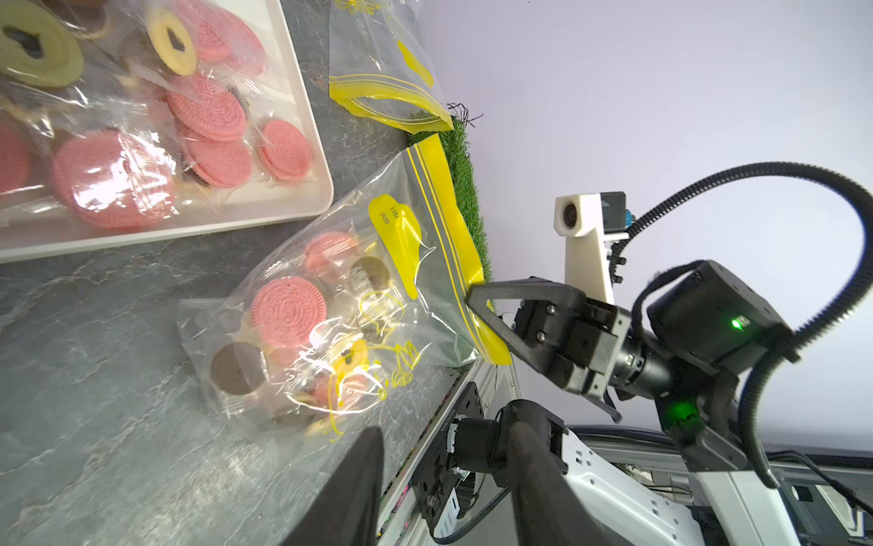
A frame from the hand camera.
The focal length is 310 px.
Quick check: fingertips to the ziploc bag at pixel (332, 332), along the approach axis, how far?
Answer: 0.083 m
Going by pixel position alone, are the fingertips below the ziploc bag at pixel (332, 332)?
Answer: Yes
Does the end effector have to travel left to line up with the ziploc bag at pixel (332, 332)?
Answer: Yes
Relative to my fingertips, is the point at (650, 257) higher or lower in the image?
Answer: Higher
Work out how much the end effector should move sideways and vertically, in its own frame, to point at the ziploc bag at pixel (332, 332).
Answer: 0.063 m to the left, 0.024 m down
